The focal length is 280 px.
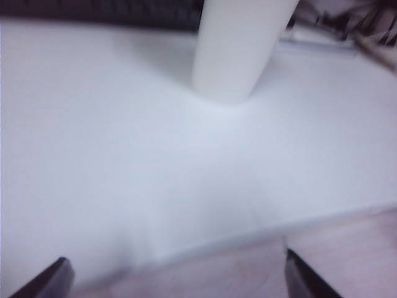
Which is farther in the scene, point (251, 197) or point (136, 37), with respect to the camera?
point (136, 37)

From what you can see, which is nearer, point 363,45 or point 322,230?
point 322,230

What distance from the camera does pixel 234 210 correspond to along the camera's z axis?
0.696 feet

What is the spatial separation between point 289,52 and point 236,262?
383 millimetres

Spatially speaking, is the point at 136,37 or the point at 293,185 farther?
the point at 136,37

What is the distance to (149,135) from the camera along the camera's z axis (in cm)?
24.7

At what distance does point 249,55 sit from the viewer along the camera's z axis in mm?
261

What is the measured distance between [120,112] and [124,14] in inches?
6.80

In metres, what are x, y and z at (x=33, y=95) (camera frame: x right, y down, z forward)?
(-0.148, -0.047, 0.245)

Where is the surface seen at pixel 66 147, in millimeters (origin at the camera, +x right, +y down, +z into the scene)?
(-104, -2, 215)

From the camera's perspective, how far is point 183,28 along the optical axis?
0.404 metres

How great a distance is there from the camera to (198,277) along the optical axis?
0.173 m

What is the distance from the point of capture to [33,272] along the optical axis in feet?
0.494

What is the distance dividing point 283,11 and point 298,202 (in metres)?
0.160

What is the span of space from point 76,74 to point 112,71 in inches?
1.43

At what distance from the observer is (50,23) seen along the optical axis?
0.339 meters

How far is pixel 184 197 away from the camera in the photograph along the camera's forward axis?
209mm
